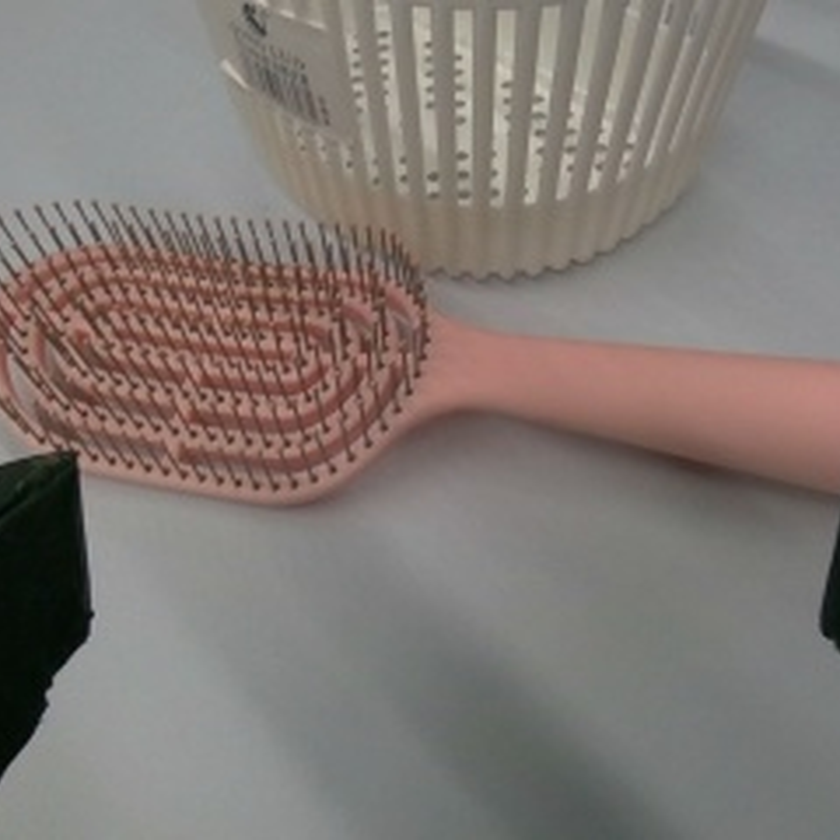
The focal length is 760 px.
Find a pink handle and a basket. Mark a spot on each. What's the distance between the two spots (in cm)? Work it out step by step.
Pink handle: at (778, 418), depth ≈ 16.0 cm
Basket: at (488, 127), depth ≈ 16.3 cm
Offset in the image plane ≈ 8.7 cm
Depth offset = 16.3 - 16.0 = 0.3 cm
Distance = √(offset in the image plane² + depth offset²) = √(8.7² + 0.3²) = 8.7 cm
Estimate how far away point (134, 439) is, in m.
0.19
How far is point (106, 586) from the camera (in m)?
0.18
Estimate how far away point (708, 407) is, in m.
0.16
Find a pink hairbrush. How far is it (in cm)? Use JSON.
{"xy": [215, 351], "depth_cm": 19.6}
